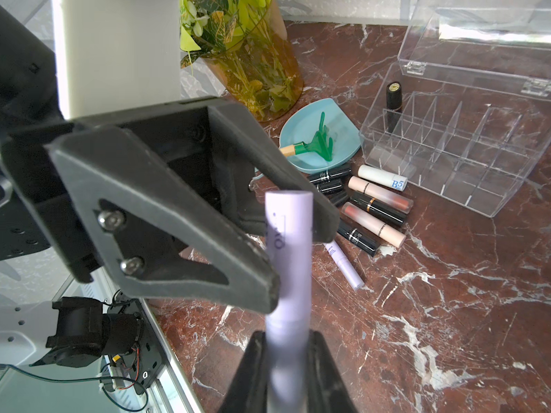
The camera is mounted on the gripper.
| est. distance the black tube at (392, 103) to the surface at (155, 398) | 56.8 cm |
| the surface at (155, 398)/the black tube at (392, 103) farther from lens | the surface at (155, 398) |
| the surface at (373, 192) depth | 33.3 cm |
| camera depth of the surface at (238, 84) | 47.2 cm |
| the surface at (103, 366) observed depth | 44.5 cm |
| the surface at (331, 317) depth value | 31.5 cm |
